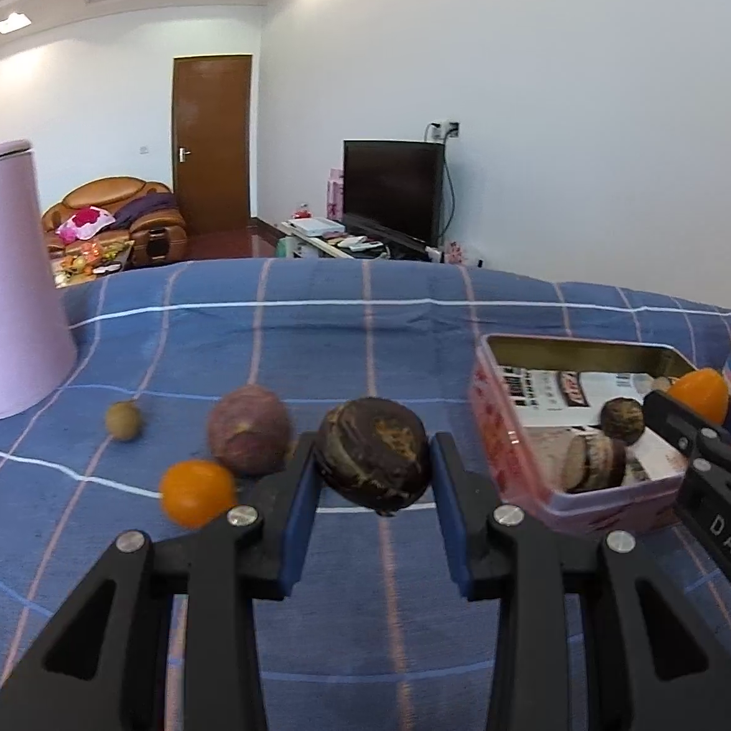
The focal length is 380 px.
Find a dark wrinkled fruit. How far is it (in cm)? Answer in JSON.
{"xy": [371, 454], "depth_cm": 10.1}
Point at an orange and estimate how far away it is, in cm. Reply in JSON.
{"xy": [198, 491], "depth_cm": 15.8}
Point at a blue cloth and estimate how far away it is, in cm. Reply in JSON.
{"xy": [415, 647], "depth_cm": 12.0}
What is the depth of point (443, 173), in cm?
154.0
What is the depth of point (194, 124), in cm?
321.0
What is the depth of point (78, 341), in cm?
30.3
